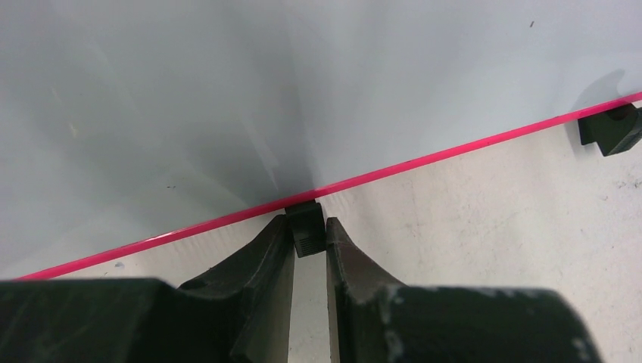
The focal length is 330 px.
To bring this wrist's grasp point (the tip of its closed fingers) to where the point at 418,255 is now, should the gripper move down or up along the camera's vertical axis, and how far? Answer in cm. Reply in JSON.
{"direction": "down", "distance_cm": 2.0}

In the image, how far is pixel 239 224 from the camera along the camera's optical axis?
0.156 m

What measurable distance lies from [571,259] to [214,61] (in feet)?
0.720

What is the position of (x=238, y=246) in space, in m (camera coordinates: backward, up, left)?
(-0.156, -0.029, 0.038)

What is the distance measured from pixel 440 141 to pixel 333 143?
0.056 m

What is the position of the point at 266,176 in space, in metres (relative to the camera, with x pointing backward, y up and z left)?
(-0.154, 0.004, 0.025)

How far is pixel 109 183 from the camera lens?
143 mm

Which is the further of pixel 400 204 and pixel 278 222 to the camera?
pixel 400 204

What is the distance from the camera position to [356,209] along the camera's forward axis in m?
0.163

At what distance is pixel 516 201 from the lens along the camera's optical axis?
17.6 centimetres

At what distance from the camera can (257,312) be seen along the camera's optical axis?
0.065m

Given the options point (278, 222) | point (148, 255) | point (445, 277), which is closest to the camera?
point (278, 222)

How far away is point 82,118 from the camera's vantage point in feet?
0.453

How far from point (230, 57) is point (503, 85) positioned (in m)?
0.136

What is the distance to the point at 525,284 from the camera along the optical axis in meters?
0.184

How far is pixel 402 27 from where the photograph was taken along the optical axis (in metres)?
0.152

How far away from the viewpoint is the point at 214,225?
0.154 meters

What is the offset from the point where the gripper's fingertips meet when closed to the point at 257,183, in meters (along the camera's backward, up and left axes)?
(-0.005, 0.018, 0.024)

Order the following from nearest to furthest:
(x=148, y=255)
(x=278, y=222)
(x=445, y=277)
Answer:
1. (x=278, y=222)
2. (x=148, y=255)
3. (x=445, y=277)

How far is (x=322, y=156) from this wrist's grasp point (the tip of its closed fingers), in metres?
0.033

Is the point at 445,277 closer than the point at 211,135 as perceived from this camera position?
No

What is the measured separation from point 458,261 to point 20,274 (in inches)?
8.24

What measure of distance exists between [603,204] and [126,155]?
0.253 metres

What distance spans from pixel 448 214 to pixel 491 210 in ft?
0.083

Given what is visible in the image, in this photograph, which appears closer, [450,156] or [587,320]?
[450,156]

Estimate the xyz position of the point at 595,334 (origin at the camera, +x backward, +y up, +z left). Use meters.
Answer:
(-0.197, -0.091, -0.168)

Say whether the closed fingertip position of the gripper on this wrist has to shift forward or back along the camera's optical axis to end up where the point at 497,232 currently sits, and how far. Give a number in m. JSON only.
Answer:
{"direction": "forward", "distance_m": 0.027}
